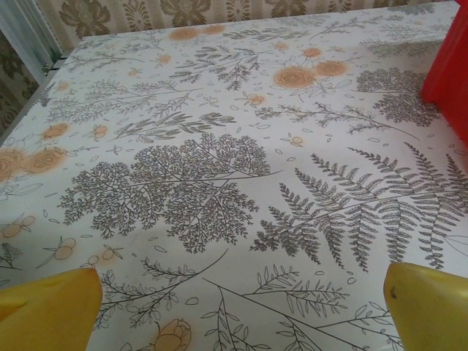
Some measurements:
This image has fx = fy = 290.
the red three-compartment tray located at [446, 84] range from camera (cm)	22.2
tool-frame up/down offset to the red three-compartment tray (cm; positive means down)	-4.0
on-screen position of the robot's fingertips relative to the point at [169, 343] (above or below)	above
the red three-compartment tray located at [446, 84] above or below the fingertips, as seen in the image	above
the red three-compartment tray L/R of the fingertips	right
